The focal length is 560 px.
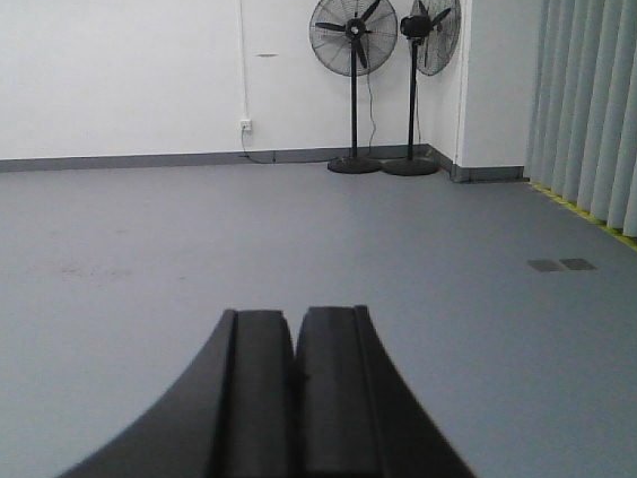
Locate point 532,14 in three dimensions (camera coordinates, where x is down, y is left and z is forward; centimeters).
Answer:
(-133.2, -126.3, 331.0)

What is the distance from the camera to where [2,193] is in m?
3.713

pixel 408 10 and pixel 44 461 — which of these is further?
pixel 408 10

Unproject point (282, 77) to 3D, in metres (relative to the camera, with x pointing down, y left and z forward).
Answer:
(-1.215, 0.267, 4.126)

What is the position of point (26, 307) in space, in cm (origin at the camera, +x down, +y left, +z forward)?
(27.1, 115.0, 218.4)

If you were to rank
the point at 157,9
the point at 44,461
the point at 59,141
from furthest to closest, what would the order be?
1. the point at 59,141
2. the point at 157,9
3. the point at 44,461

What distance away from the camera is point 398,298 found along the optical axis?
2192 millimetres

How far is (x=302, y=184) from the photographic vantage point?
3732 millimetres

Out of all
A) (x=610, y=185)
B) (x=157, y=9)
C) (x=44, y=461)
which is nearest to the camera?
(x=44, y=461)

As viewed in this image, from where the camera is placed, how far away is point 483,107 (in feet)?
11.512

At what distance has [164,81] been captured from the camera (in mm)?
4102

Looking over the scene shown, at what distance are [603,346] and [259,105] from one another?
3.018m

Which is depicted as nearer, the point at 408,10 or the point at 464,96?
the point at 464,96

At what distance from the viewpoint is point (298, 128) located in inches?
168.11

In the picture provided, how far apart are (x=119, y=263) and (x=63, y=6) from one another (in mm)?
2397

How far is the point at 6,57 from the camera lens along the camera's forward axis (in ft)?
13.107

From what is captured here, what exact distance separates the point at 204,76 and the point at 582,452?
3.515 metres

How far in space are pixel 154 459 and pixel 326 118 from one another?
4274 millimetres

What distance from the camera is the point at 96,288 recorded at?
2331 millimetres

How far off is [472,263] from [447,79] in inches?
69.81

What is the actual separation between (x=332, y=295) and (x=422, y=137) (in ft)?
7.972

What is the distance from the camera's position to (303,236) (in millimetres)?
2840

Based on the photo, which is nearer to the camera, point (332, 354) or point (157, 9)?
point (332, 354)
